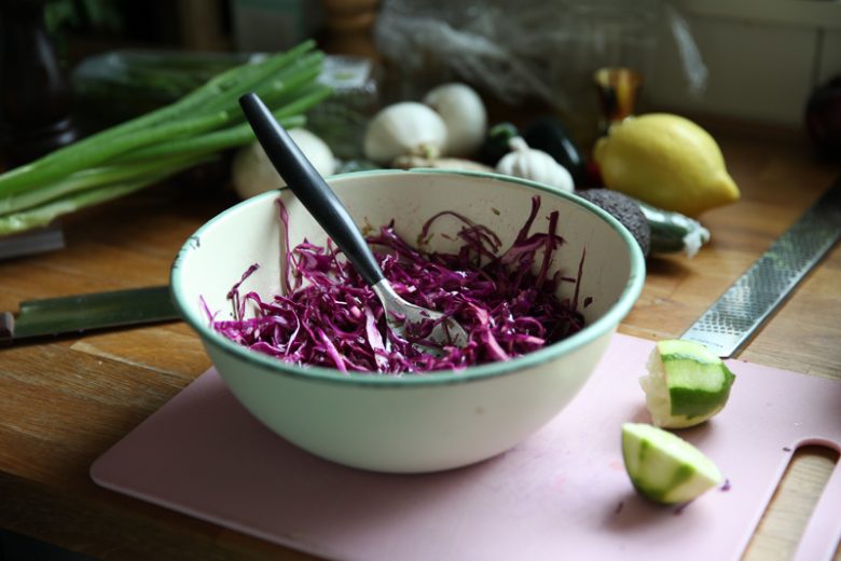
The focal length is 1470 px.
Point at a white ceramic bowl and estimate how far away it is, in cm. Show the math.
Location: (408, 400)
Edge pixels: (197, 329), (631, 306)
Apparent size = √((631 - 197)² + (329 - 306)²) = 435 px
Real size ≈ 21.0 cm
Distance from the camera = focal length × real size / apparent size = 1470 × 21.0 / 435 = 71.0 cm
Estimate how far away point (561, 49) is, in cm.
124.6
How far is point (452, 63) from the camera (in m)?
1.267
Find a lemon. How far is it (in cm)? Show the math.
Location: (665, 164)
Edge pixels: (598, 140), (738, 189)
Apparent size = √((738 - 598)² + (189 - 140)²) = 148 px
Real size ≈ 10.2 cm
Distance from the camera = focal length × real size / apparent size = 1470 × 10.2 / 148 = 101.3 cm
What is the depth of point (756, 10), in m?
1.216
